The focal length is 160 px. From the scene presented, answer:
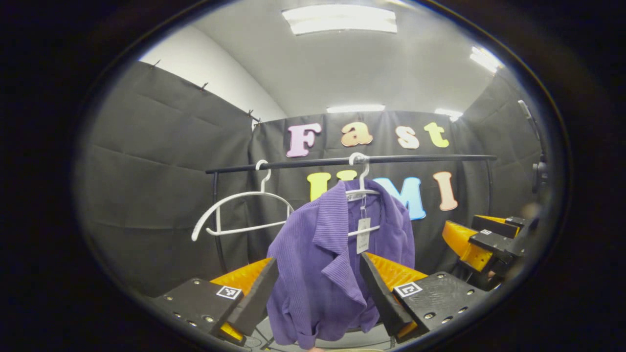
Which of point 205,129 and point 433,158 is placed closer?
point 433,158

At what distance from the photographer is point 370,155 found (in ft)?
3.456

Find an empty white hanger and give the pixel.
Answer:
[241, 212]

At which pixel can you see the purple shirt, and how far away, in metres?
(323, 264), 0.254 metres

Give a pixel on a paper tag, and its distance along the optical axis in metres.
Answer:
(362, 235), 0.346 metres

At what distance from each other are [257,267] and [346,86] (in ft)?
8.722

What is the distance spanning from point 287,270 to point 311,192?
858 mm

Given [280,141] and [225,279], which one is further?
[280,141]

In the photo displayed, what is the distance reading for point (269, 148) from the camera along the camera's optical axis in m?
1.281

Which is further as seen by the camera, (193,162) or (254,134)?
(254,134)

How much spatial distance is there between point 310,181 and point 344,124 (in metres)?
0.588

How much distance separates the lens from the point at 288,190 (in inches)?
44.09

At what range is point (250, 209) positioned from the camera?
3.730 ft

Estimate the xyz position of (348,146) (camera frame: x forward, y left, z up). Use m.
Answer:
(1.119, -0.265, 0.257)

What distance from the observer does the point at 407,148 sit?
966mm

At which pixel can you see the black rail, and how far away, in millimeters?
(332, 162), 377 millimeters

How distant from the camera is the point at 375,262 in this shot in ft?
0.395

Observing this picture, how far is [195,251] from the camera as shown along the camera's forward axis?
699 millimetres

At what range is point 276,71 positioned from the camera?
1778 mm

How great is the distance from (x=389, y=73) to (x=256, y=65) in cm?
190.2

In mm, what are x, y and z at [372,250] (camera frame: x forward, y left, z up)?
(354, -159, -222)
